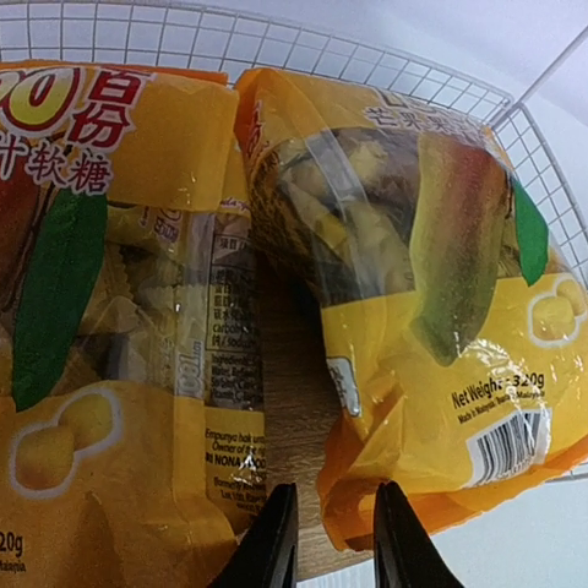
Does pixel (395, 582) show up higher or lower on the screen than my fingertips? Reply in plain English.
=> Pixel (395, 582) is lower in the picture.
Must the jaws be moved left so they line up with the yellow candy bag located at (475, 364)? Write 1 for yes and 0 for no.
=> 0
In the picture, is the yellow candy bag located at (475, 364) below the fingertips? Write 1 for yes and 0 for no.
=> 0.
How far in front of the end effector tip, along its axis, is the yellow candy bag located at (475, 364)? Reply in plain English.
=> In the gripper's forward direction, the gap from the tips to the yellow candy bag located at (475, 364) measures 0.032m.
